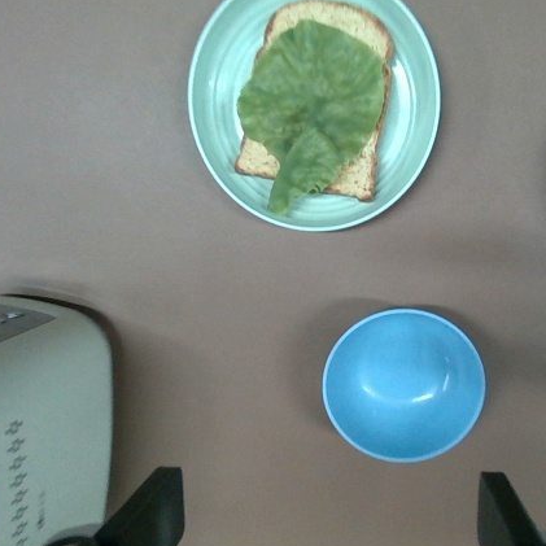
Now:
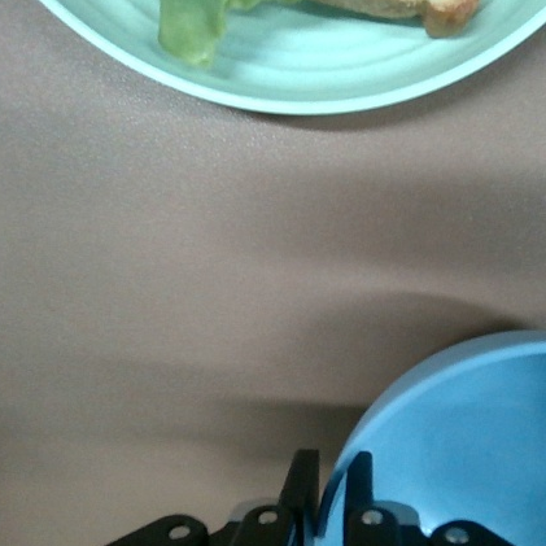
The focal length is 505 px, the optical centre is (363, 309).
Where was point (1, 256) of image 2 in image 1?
[194, 279]
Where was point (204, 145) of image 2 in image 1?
[277, 237]
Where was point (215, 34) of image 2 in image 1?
[287, 205]
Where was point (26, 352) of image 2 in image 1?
[200, 319]
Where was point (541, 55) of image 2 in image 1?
[403, 203]
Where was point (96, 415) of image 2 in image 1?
[226, 347]
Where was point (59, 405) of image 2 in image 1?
[211, 342]
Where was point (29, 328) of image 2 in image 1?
[202, 309]
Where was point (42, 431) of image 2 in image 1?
[202, 354]
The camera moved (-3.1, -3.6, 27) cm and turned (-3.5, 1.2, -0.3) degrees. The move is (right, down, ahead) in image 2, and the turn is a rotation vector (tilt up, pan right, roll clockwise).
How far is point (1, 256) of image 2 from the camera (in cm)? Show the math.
Same point in image 1: (194, 279)
Lens distortion: small
With the camera's turn undone = (194, 279) rotated by (3.5, -1.2, 0.3) degrees = (181, 247)
Disparity in x = 181 - 1 = 180 px
Pixels from centre = 181 - 363 = -182 px
Depth = (focal length * move right - pixels from centre * move ahead) / disparity = (505 * (-3.1) - (-182) * 27) / 180 = (-1565.5 - (-4914)) / 180 = 3348.5 / 180 = 18.6 cm
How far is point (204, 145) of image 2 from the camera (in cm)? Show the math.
Same point in image 1: (277, 237)
Lens distortion: small
With the camera's turn undone = (277, 237) rotated by (3.5, -1.2, 0.3) degrees = (266, 204)
Disparity in x = 266 - 204 = 62 px
Pixels from centre = 266 - 363 = -97 px
Depth = (focal length * move right - pixels from centre * move ahead) / disparity = (505 * (-3.1) - (-97) * 27) / 62 = (-1565.5 - (-2619)) / 62 = 1053.5 / 62 = 17.0 cm
